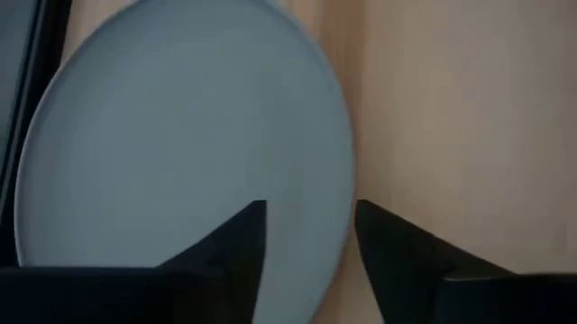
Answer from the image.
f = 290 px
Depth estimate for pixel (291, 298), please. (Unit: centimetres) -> 14.8 centimetres
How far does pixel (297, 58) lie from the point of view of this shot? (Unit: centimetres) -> 16.5 centimetres
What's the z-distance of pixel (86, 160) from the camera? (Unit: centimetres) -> 22.2 centimetres
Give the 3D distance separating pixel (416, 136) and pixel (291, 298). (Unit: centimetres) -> 10.6 centimetres
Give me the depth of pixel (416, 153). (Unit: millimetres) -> 151 millimetres
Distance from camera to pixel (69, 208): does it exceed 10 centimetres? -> yes
